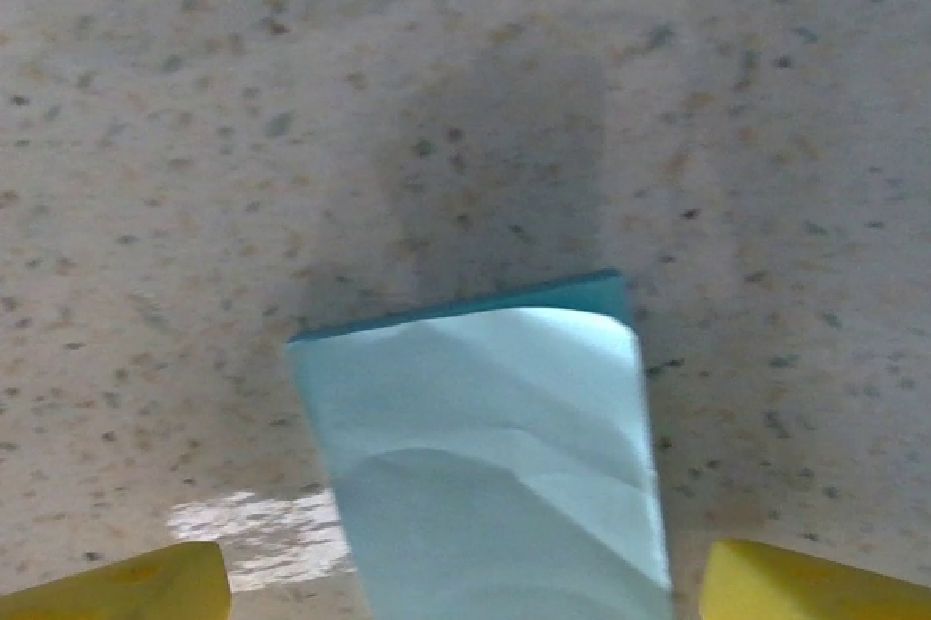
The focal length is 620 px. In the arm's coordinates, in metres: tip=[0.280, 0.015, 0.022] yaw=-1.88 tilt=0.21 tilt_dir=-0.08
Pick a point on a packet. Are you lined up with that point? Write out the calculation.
Packet: at (492, 497)
Going straight down, the gripper lands at: (465, 539)
Offset right in the picture ≈ 0.005 m
Offset up in the picture ≈ 0.008 m
Picture right, in the arm's axes = (cos(yaw), sin(yaw)) = (cos(-1.88), sin(-1.88)) = (-0.304, -0.953)
Picture up, in the arm's axes = (-sin(yaw), cos(yaw)) = (0.953, -0.304)
Move = offset right * picture right + offset up * picture up = 0.005 * (-0.304, -0.953) + 0.008 * (0.953, -0.304) = (0.006, -0.007) m
New position = tip + move = (0.280, 0.015) + (0.006, -0.007) = (0.286, 0.008) m
Length of the move = sqrt(0.006^2 + (-0.007)^2) = 0.009 m
Lined up (within 0.02 m)? 0.009 < 0.02, so yes
